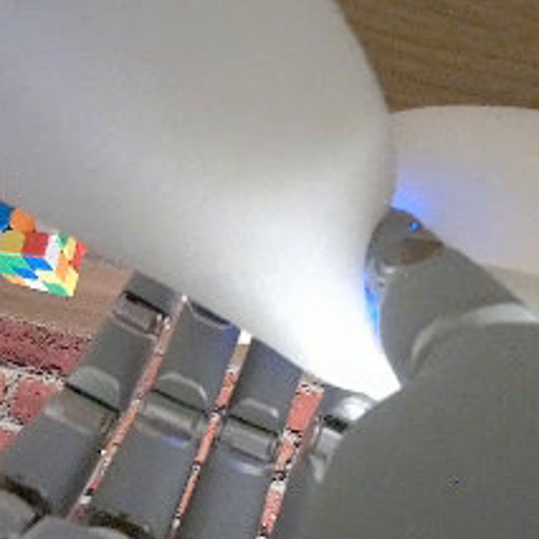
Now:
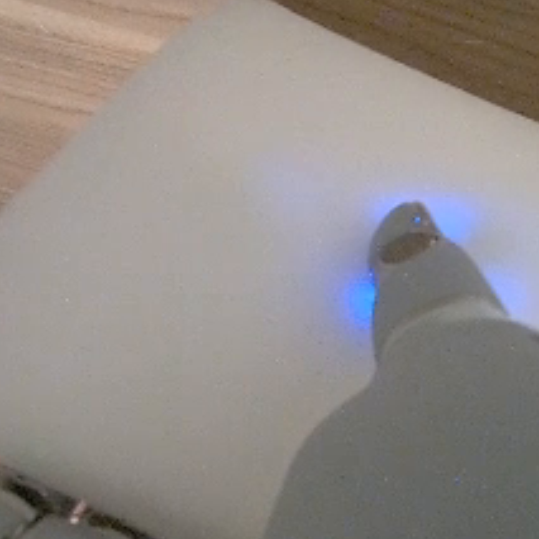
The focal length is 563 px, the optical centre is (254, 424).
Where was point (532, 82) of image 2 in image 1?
[374, 55]
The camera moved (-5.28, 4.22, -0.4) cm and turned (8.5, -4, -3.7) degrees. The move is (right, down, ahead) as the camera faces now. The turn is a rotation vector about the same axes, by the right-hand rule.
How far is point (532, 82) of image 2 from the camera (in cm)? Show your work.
Match in image 1: (374, 55)
Lens distortion: small, but non-square pixels can throw off triangulation
Depth by eye ≈ 26.9 cm
